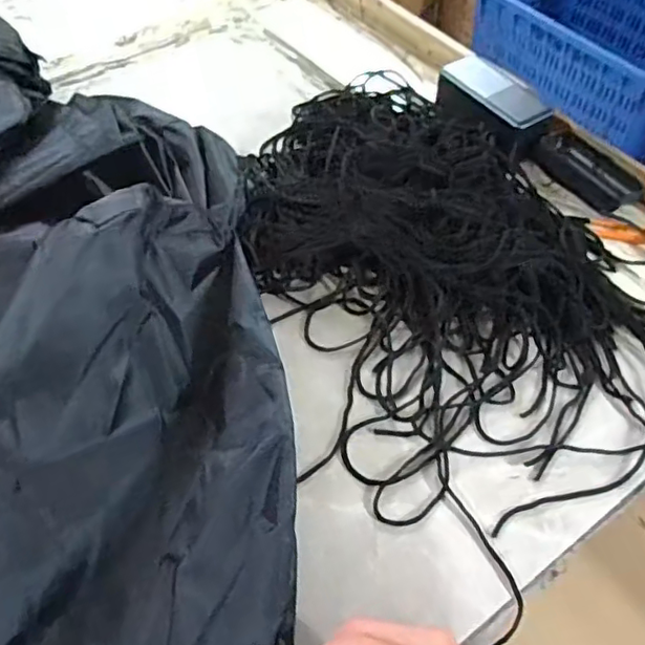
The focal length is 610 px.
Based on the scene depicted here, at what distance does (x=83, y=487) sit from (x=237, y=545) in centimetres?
12.3

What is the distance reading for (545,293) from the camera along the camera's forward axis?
546mm

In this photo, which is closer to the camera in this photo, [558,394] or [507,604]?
[507,604]

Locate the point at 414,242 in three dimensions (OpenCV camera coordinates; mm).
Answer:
(84, -70, 566)

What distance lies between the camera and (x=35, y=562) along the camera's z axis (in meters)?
0.388

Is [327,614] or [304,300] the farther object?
[304,300]

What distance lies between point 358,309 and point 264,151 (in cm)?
23.6

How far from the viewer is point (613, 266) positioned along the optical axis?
0.574 meters

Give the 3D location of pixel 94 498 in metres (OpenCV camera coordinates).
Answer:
(-0.160, 0.125, 0.420)

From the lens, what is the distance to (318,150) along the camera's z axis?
24.83 inches

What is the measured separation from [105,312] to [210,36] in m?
0.564

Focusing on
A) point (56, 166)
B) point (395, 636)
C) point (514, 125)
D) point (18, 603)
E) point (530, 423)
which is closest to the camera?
point (395, 636)

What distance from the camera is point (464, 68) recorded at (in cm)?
70.8

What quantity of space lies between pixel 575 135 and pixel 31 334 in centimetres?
54.8

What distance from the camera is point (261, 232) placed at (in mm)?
603

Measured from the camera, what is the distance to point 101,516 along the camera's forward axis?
41.9 centimetres

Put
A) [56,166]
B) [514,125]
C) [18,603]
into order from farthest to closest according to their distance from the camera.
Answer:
[514,125]
[56,166]
[18,603]

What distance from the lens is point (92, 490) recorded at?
1.383ft

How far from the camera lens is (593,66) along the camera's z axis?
4.852 feet

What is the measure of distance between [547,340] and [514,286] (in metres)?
0.055

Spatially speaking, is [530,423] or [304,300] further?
[304,300]

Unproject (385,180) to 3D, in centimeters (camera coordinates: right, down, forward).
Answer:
(5.9, -13.0, 59.2)

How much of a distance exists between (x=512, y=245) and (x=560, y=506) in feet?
0.768
